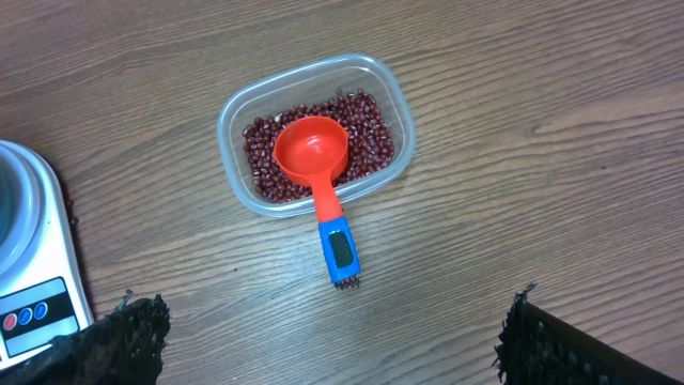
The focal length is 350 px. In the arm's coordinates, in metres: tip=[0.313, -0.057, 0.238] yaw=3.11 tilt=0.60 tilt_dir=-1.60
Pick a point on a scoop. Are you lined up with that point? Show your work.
Scoop: pixel (312, 142)
Where the gripper would land if lowered straight down: (339, 277)
Gap right in the picture ≈ -0.027 m
Gap up in the picture ≈ 0.116 m
Picture right, in the arm's axes = (cos(yaw), sin(yaw)) = (cos(3.11), sin(3.11)) = (-1.000, 0.032)
Picture up, in the arm's axes = (-sin(yaw), cos(yaw)) = (-0.032, -1.000)
Move = gap right × picture right + gap up × picture up = -0.027 × (-1.000, 0.032) + 0.116 × (-0.032, -1.000) = (0.023, -0.117) m
Target = tip + move = (0.313, -0.057) + (0.023, -0.117) = (0.336, -0.174) m
Distance to move = √(0.023² + (-0.117)²) = 0.119 m
Lined up (within 0.02 m)? 0.119 ≥ 0.02, so no
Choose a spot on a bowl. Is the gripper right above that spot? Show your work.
Bowl: pixel (307, 85)
Where the gripper would land if lowered straight down: (339, 277)
Gap right in the picture ≈ -0.031 m
Gap up in the picture ≈ 0.162 m
Picture right, in the arm's axes = (cos(yaw), sin(yaw)) = (cos(3.11), sin(3.11)) = (-1.000, 0.032)
Picture up, in the arm's axes = (-sin(yaw), cos(yaw)) = (-0.032, -1.000)
Move = gap right × picture right + gap up × picture up = -0.031 × (-1.000, 0.032) + 0.162 × (-0.032, -1.000) = (0.026, -0.163) m
Target = tip + move = (0.313, -0.057) + (0.026, -0.163) = (0.339, -0.220) m
Distance to move = √(0.026² + (-0.163)²) = 0.165 m
Lined up (within 0.02 m)? 0.165 ≥ 0.02, so no
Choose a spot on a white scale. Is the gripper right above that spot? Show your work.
White scale: pixel (44, 305)
Where the gripper would land if lowered straight down: (339, 277)
Gap right in the picture ≈ -0.274 m
Gap up in the picture ≈ -0.036 m
Picture right, in the arm's axes = (cos(yaw), sin(yaw)) = (cos(3.11), sin(3.11)) = (-1.000, 0.032)
Picture up, in the arm's axes = (-sin(yaw), cos(yaw)) = (-0.032, -1.000)
Move = gap right × picture right + gap up × picture up = -0.274 × (-1.000, 0.032) + (-0.036) × (-0.032, -1.000) = (0.275, 0.027) m
Target = tip + move = (0.313, -0.057) + (0.275, 0.027) = (0.588, -0.030) m
Distance to move = √(0.275² + 0.027²) = 0.276 m
Lined up (within 0.02 m)? 0.276 ≥ 0.02, so no
